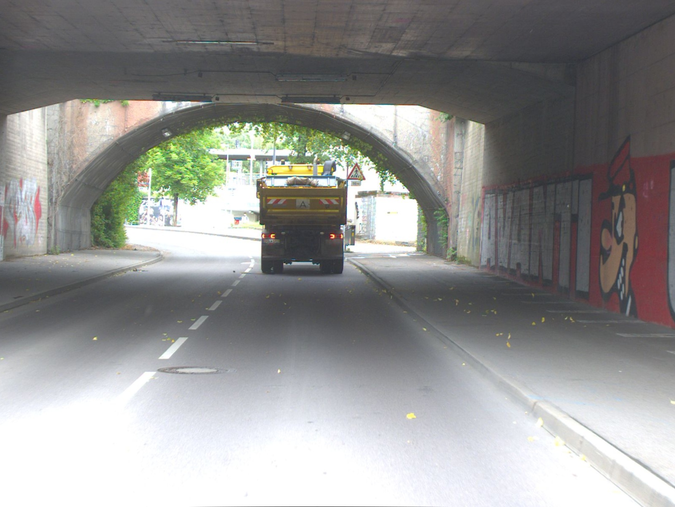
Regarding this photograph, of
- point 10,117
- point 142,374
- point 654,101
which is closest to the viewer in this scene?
point 142,374

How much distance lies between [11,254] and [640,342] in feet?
85.1

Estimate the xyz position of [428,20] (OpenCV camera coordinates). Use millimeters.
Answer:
(1407, -3557, 22300)

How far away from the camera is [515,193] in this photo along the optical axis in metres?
38.7

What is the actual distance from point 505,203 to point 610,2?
2097 centimetres

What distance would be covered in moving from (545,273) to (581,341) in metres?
14.6

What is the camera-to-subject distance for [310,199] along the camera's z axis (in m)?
41.8

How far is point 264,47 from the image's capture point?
2662 cm

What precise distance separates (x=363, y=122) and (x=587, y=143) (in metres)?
23.3

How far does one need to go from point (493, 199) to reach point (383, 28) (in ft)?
72.9

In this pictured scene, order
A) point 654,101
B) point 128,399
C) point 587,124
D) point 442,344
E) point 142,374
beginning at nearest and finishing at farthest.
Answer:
point 128,399
point 142,374
point 442,344
point 654,101
point 587,124

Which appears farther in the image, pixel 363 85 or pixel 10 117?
pixel 10 117

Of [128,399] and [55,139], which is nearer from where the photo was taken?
[128,399]

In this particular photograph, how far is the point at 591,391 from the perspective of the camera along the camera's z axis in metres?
13.2

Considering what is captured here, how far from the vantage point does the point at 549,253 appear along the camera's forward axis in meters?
33.1

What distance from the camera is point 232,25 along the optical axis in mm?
23380

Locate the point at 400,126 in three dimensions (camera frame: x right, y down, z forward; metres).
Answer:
(2.22, -4.45, 51.37)

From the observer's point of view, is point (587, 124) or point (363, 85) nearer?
point (587, 124)

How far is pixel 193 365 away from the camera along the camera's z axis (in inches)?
635

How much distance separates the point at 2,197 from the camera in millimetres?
39780

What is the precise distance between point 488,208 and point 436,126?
605 cm

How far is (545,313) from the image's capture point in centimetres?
2510

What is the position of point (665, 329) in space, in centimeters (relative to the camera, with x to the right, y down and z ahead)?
(485, 111, 2150)
